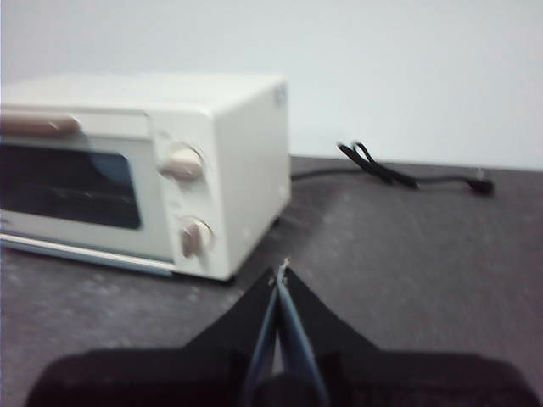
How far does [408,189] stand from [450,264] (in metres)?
0.215

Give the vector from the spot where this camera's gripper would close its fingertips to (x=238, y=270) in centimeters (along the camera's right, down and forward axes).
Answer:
(-4.7, 5.4, 31.8)

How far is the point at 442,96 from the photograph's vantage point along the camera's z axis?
0.694m

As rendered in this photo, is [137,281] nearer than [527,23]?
Yes

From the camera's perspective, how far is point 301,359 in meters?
0.088

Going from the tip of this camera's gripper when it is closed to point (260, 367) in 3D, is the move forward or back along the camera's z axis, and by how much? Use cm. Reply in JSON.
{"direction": "back", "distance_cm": 4.0}

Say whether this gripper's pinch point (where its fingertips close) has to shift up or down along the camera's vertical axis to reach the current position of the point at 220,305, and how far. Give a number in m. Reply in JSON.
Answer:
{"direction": "down", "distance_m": 0.081}

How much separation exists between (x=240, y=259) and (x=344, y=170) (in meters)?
0.367

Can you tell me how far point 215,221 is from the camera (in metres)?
0.362

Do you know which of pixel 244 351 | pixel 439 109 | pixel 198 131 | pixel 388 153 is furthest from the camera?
pixel 388 153

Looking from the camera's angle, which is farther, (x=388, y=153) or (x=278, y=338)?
(x=388, y=153)

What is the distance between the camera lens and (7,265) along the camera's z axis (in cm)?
47.6

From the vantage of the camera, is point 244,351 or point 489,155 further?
point 489,155

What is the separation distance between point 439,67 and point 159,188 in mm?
549

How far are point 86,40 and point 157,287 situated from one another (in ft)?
2.281

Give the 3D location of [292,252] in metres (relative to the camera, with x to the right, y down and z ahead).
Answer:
(0.017, 0.063, 0.483)

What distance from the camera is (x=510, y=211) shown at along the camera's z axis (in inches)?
22.03

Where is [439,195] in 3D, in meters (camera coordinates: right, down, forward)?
(0.258, -0.011, 0.615)

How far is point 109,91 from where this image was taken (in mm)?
410

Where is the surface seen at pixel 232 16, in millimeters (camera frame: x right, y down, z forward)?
(-90, -361, 745)

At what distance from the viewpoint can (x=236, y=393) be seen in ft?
0.207

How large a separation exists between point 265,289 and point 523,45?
0.712 m

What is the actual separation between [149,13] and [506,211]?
0.754 m

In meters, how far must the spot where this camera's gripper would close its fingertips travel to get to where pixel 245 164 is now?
0.266

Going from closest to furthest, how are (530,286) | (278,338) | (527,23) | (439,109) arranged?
(278,338), (530,286), (527,23), (439,109)

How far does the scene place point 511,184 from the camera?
25.30 inches

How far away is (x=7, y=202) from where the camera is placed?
462 millimetres
